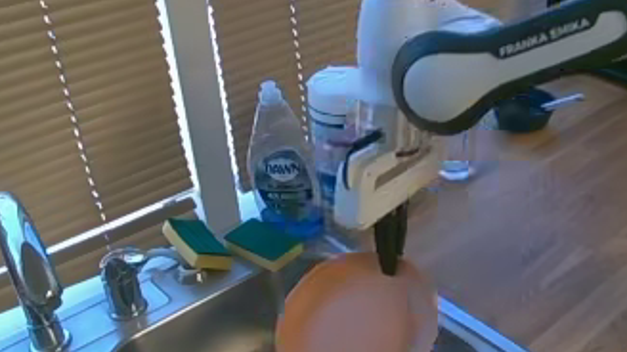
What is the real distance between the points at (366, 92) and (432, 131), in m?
0.13
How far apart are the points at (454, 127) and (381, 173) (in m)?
0.14
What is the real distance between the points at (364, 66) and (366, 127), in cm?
6.8
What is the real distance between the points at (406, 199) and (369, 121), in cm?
12.6
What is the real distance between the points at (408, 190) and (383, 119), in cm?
11.0
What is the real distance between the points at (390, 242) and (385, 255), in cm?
2.5
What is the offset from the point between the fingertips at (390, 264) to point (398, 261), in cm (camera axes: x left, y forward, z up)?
-1.0, -0.7, 0.6
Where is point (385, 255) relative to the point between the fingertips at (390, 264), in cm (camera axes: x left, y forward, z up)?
0.7, -1.5, 1.4
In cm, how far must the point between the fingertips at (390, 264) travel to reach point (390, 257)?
2.2
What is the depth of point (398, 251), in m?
0.94
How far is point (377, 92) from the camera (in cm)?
83.4
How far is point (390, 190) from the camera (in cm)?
87.0
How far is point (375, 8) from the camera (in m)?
0.81
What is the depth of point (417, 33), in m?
0.81
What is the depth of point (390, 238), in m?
0.92
